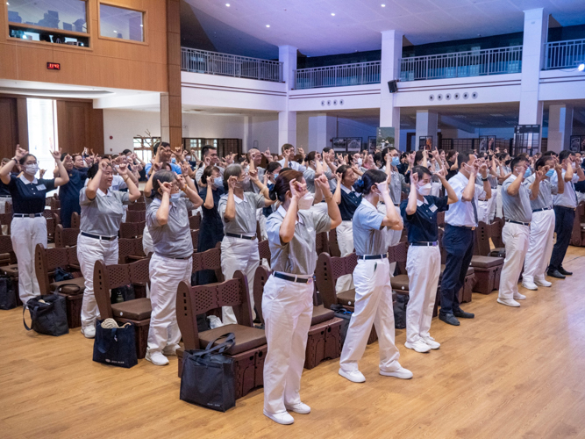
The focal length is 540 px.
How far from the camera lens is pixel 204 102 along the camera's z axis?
1773cm

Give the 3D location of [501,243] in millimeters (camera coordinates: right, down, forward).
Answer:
(3072, 355, 7875)

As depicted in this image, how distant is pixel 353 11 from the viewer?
55.6ft

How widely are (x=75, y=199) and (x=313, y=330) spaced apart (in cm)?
509

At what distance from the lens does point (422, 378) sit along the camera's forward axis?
4172 millimetres

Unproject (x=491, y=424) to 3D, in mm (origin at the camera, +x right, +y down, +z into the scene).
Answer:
(1291, 1327, 3469)

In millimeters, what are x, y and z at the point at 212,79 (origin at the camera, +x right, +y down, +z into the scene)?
(-2675, -4689, 17938)

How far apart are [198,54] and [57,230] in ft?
44.4

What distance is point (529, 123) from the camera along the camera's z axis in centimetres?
1564

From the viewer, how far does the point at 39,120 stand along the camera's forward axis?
17875 mm

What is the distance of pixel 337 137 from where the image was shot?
23359mm

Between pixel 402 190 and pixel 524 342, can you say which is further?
pixel 402 190

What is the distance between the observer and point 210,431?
3328mm

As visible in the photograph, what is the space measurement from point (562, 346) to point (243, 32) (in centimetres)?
1750

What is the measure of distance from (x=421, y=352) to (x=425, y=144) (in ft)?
46.1

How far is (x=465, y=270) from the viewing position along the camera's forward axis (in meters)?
5.57

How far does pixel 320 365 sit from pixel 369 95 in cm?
1573

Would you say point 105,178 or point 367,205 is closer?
point 367,205

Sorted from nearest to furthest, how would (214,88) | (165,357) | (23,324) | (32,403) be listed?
(32,403) → (165,357) → (23,324) → (214,88)

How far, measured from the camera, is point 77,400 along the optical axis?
3.72 meters

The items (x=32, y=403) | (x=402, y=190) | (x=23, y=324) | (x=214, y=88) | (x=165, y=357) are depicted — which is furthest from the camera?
(x=214, y=88)

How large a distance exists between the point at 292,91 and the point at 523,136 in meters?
8.78

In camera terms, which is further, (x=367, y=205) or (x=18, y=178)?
(x=18, y=178)
